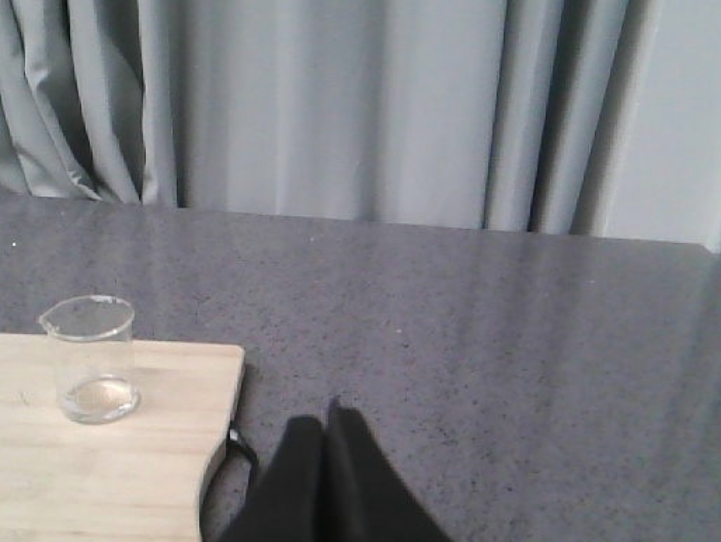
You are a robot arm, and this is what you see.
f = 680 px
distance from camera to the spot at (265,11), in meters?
The z-distance from the camera to the spot at (265,11) is 0.70 meters.
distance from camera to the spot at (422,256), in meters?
The z-distance from the camera to the spot at (422,256) is 0.69 meters.
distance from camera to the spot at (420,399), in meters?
The z-distance from the camera to the spot at (420,399) is 0.47 meters.
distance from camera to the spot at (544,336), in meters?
The z-distance from the camera to the spot at (544,336) is 0.57 meters.
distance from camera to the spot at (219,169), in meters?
The z-distance from the camera to the spot at (219,169) is 0.78 meters.
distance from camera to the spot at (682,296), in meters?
The z-distance from the camera to the spot at (682,296) is 0.65 meters.
